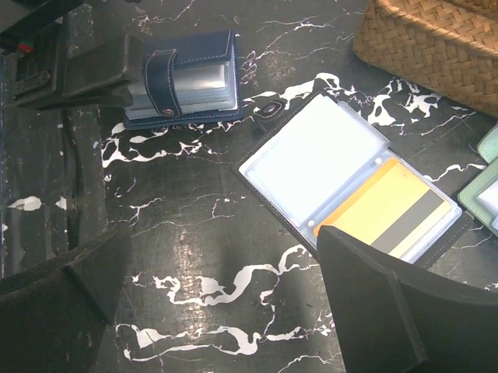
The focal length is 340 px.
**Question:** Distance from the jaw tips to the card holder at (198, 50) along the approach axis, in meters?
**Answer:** The card holder at (198, 50) is 0.162 m ahead.

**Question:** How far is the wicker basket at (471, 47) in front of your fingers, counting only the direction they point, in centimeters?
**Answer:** 12.5 cm more.

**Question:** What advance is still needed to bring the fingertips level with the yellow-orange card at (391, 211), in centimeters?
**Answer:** Roughly 6.3 cm ahead of the tips.

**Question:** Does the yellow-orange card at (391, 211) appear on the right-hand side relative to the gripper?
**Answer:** Yes

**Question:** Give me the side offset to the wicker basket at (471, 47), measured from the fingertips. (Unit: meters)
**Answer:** Best guess: 0.160 m to the right.

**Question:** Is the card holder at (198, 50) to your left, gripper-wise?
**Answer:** Yes

